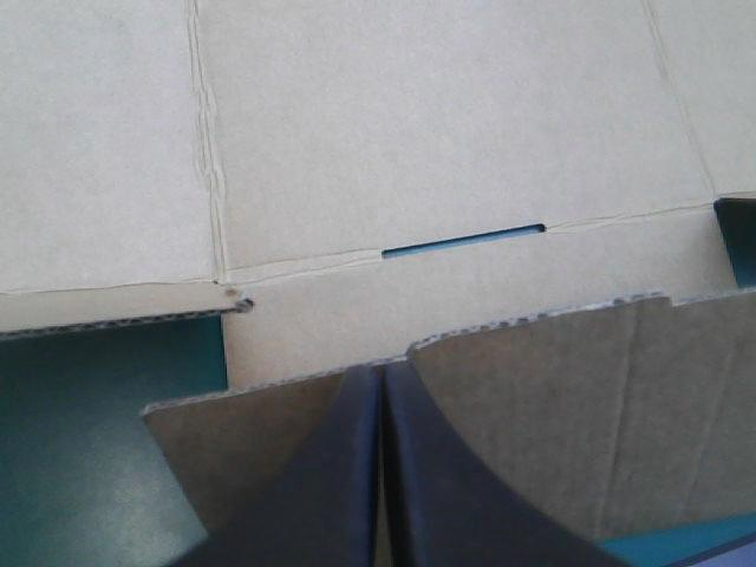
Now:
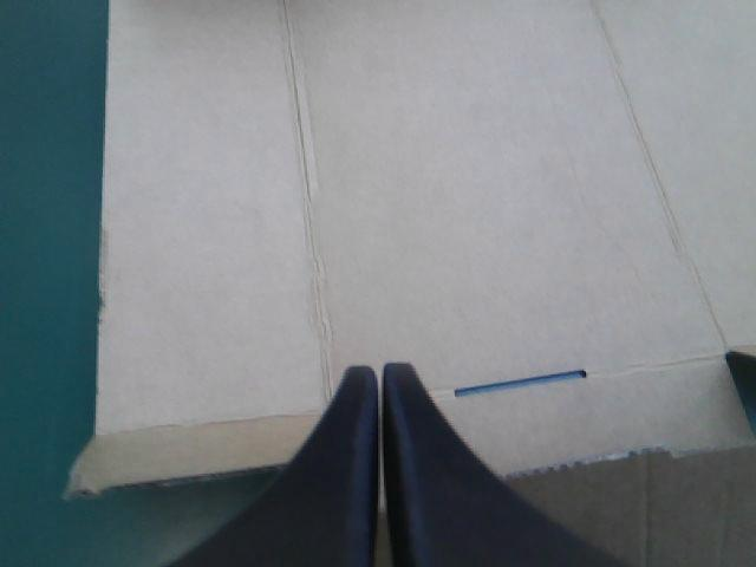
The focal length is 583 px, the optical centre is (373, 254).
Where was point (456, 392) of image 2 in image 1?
[384, 253]
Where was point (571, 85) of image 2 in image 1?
out of view
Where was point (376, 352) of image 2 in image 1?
[282, 206]
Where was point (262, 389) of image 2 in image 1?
[130, 252]
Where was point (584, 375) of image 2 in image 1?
[542, 229]
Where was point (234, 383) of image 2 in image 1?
[91, 245]
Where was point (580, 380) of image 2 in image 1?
[537, 236]
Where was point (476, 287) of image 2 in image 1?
[413, 124]
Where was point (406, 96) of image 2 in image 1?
out of view
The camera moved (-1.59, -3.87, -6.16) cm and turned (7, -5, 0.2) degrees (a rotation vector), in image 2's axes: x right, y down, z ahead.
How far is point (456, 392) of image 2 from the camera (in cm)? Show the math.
Same point in image 1: (384, 253)
Lens distortion: small
Without the rotation = (384, 253) rotated by (-7, 5, -0.2) degrees = (436, 325)
Disparity in y = 325 - 392 = -67 px
Pixels from centre = 325 - 254 = 71 px
Depth = (focal length * move down - pixels from centre * move ahead) / disparity = (583 * (-3.87) - 71 * (-6.16)) / (-67) = (-2256.21 - (-437.36)) / (-67) = -1818.85 / (-67) = 27.1 cm
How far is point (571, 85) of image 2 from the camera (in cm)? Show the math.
Same point in image 1: out of view, so can't triangulate
Depth ~ 32.1 cm
